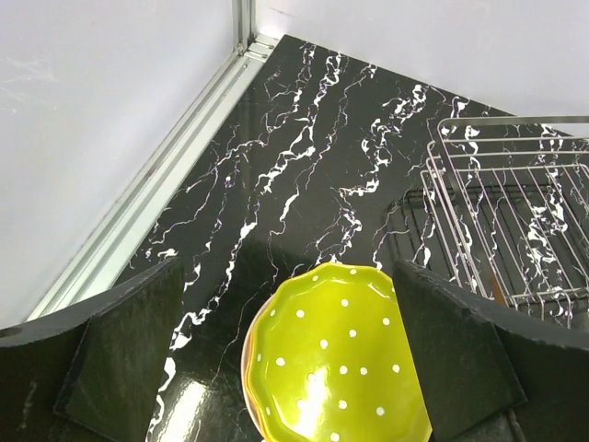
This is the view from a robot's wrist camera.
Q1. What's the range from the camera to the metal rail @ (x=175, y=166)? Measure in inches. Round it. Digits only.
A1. 20

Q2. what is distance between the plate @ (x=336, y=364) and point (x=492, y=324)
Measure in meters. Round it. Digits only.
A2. 0.30

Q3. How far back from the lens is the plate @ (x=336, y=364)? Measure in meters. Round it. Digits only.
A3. 0.35

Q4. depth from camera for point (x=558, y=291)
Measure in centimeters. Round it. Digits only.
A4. 47

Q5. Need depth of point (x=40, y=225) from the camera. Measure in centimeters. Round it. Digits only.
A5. 40

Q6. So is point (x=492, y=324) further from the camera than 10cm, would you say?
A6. no

